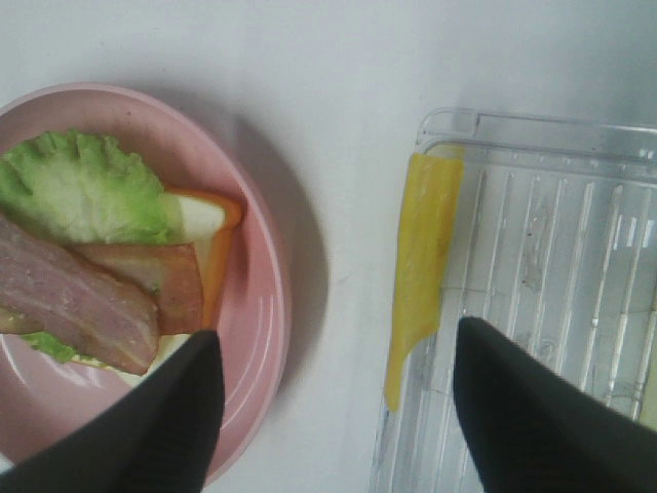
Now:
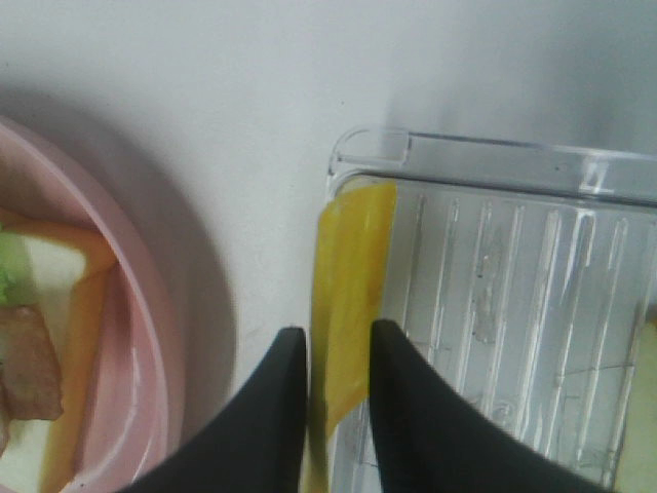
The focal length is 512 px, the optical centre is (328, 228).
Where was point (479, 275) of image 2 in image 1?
[529, 234]
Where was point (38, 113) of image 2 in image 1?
[185, 107]
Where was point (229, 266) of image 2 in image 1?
[326, 226]
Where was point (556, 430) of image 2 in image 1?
[592, 364]
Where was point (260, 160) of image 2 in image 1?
[354, 143]
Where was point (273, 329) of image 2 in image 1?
[358, 278]
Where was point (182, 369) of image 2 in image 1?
[290, 301]
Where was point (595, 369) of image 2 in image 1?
[625, 313]
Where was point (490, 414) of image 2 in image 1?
[536, 350]
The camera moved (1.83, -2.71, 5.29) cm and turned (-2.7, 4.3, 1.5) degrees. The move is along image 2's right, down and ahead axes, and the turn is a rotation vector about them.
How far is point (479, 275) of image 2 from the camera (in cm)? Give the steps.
In image 1: (529, 234)
Lens distortion: small
Corrected for the turn = (529, 234) rotated by (2.7, -4.3, -1.5) degrees = (486, 205)
Shift in y = 205 - 275 = -70 px
Pixels from centre = 205 - 228 = -23 px
Depth = (focal length × move down - pixels from centre × move ahead) / shift = (512 × (-2.71) - (-23) × 5.29) / (-70) = (-1387.52 - (-121.67)) / (-70) = -1265.85 / (-70) = 18.1 cm
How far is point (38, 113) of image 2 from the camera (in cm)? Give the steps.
In image 1: (185, 107)
Lens distortion: small
Corrected for the turn = (185, 107) rotated by (2.7, -4.3, -1.5) degrees = (137, 82)
Shift in x = 137 - 38 = 99 px
Pixels from centre = 137 - 328 = -191 px
Depth = (focal length × move right - pixels from centre × move ahead) / shift = (512 × 1.83 - (-191) × 5.29) / 99 = (936.96 - (-1010.39)) / 99 = 1947.35 / 99 = 19.7 cm
